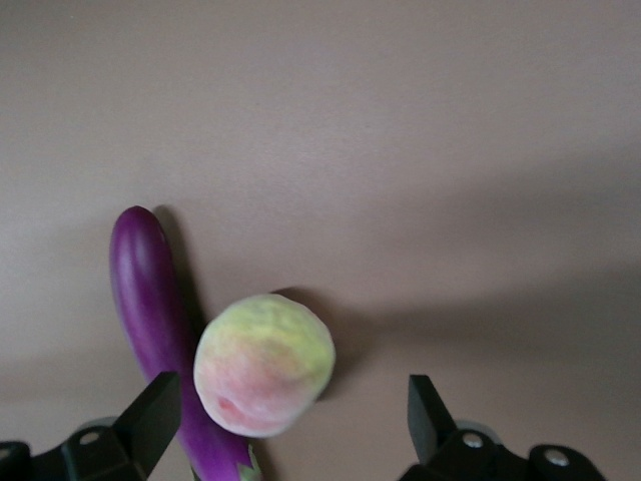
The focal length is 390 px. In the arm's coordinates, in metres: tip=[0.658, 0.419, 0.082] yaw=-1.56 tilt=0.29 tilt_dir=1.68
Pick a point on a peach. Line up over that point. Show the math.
Peach: pixel (265, 355)
Going straight down, the gripper lands at: (328, 338)
Gap right in the image ≈ -0.024 m
Gap up in the image ≈ 0.000 m
Image right, in the arm's axes = (cos(yaw), sin(yaw)) = (cos(-1.56), sin(-1.56)) = (0.011, -1.000)
Image up, in the arm's axes = (-sin(yaw), cos(yaw)) = (1.000, 0.011)
Move = gap right × image right + gap up × image up = -0.024 × (0.011, -1.000) + 0.000 × (1.000, 0.011) = (0.000, 0.024) m
New position = tip + move = (0.658, 0.419) + (0.000, 0.024) = (0.658, 0.443) m
Length of the move = √(0.000² + 0.024²) = 0.024 m
Lined up to begin with (within 0.02 m)? 0.024 ≥ 0.02, so no
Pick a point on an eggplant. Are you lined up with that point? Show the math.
Eggplant: pixel (152, 313)
Going straight down, the gripper lands at: (328, 338)
Gap right in the image ≈ -0.104 m
Gap up in the image ≈ 0.010 m
Image right, in the arm's axes = (cos(yaw), sin(yaw)) = (cos(-1.56), sin(-1.56)) = (0.011, -1.000)
Image up, in the arm's axes = (-sin(yaw), cos(yaw)) = (1.000, 0.011)
Move = gap right × image right + gap up × image up = -0.104 × (0.011, -1.000) + 0.010 × (1.000, 0.011) = (0.009, 0.104) m
New position = tip + move = (0.658, 0.419) + (0.009, 0.104) = (0.667, 0.523) m
Length of the move = √(0.009² + 0.104²) = 0.104 m
Lined up (within 0.02 m)? 0.104 ≥ 0.02, so no
